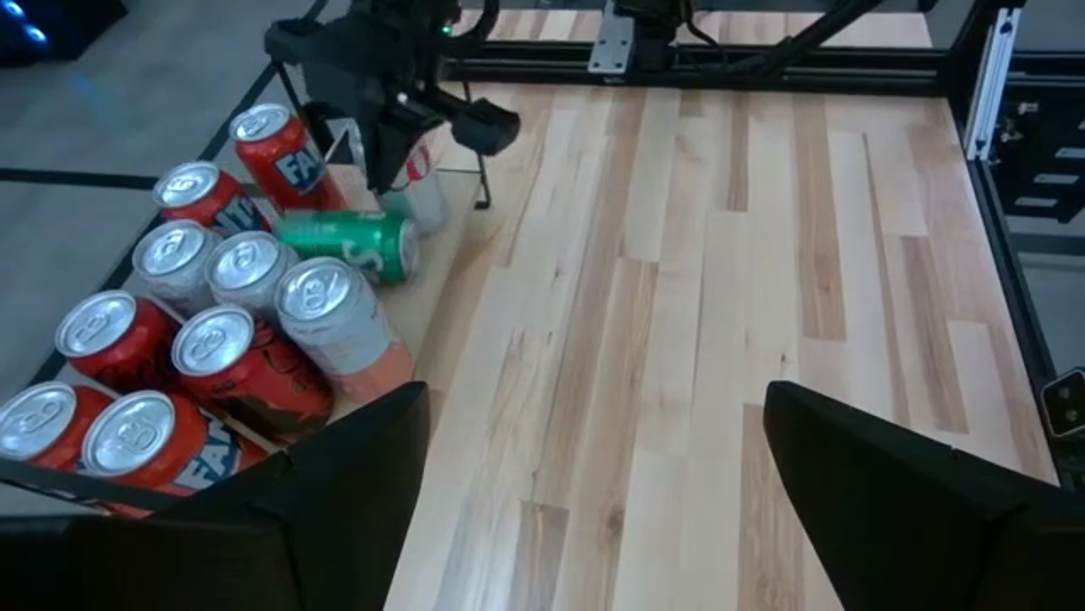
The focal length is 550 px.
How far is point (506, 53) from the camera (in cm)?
78.5
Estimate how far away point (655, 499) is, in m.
0.436
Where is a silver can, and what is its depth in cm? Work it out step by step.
Pixel: (172, 253)
Edges: (170, 306), (179, 222)
Size in pixels = √((179 − 170)² + (306 − 222)²) = 84 px
True size ≈ 6.7 cm
Distance from the camera = focal length × true size ÷ size in pixels = 550 × 6.7 ÷ 84 = 43.9 cm
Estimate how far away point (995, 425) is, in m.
0.443
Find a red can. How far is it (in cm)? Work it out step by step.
Pixel: (277, 151)
Edges: (257, 181), (316, 147)
Size in pixels = √((316 − 257)² + (181 − 147)²) = 68 px
True size ≈ 6.1 cm
Distance from the camera = focal length × true size ÷ size in pixels = 550 × 6.1 ÷ 68 = 49.3 cm
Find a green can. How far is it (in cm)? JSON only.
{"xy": [370, 238], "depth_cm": 47.2}
